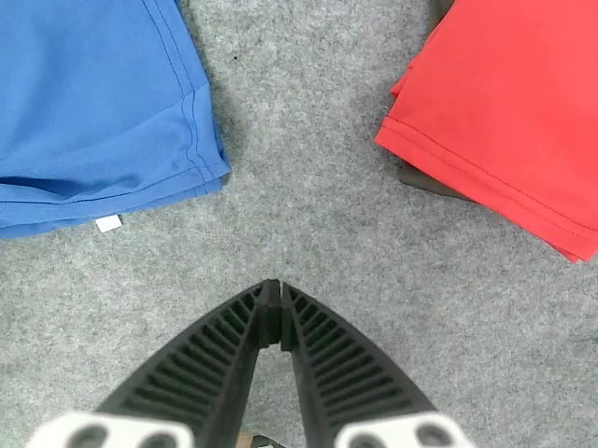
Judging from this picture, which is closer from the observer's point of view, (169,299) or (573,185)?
(573,185)

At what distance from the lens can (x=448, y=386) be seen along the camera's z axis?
0.288 meters

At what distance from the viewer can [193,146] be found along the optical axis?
0.243 metres

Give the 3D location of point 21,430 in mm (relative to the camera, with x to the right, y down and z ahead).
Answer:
(-186, 133, 270)

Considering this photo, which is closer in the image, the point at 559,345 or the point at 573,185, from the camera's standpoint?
the point at 573,185

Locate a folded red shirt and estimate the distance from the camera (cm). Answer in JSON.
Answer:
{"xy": [515, 102], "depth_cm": 24.4}

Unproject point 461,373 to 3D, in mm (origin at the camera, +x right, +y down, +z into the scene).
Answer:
(104, 102, 289)

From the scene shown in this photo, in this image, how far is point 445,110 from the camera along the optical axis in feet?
0.815

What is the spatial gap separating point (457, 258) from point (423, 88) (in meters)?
0.114

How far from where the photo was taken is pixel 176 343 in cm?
9.6

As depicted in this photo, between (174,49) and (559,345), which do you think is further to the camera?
(559,345)

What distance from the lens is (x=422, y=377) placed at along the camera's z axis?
28.6 centimetres

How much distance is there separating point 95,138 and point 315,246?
15.1cm

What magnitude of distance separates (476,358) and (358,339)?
0.222 meters

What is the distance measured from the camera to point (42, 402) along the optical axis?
27.0cm

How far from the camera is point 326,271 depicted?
0.279 metres

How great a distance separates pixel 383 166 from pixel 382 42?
0.080 m

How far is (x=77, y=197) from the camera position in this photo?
24.6 cm
